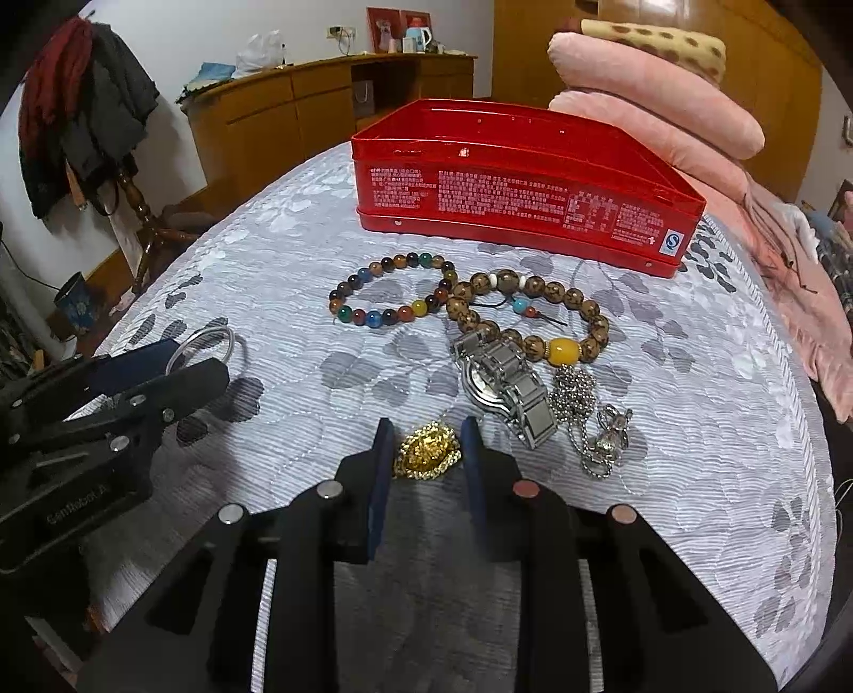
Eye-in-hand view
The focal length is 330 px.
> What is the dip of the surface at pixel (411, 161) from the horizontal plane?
89 degrees.
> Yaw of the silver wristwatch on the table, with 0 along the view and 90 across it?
30 degrees.
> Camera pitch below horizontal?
51 degrees.
